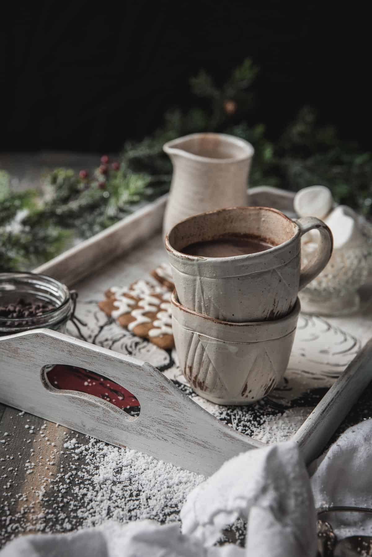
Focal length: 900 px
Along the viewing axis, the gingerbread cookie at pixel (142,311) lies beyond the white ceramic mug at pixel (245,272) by 0.149m.
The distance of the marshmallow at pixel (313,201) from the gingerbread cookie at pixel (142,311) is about 0.173m.
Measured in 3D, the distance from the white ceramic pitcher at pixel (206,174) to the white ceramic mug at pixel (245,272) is 0.219m.
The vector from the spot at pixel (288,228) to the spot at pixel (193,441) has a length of 0.162m.
